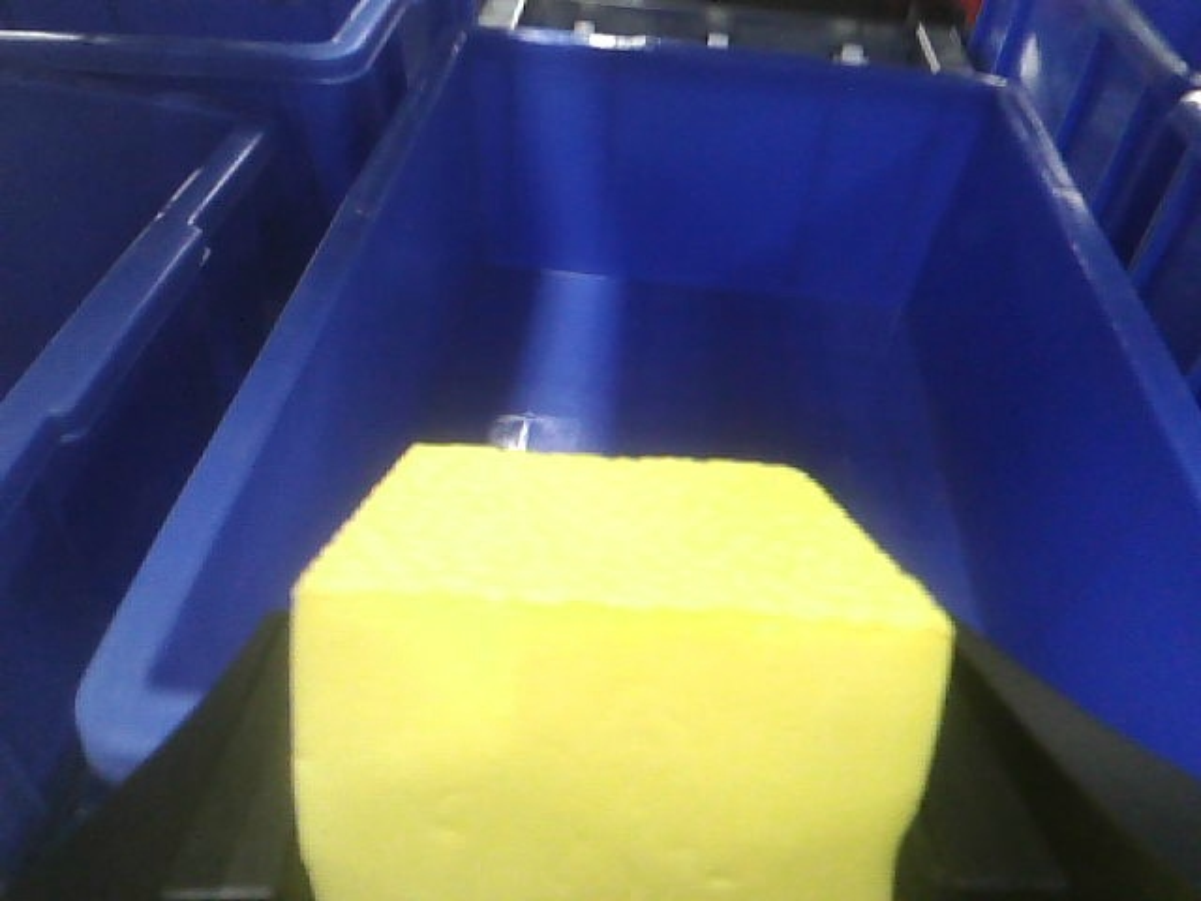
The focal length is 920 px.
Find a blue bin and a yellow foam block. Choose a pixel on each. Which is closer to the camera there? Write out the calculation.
Blue bin: at (682, 248), depth ~ 64.1 cm
Yellow foam block: at (590, 676), depth ~ 7.7 cm
Comparison: 7.7 < 64.1
Closer to the camera: yellow foam block
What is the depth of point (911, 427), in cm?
57.3
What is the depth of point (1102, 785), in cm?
7.1
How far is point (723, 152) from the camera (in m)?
0.597
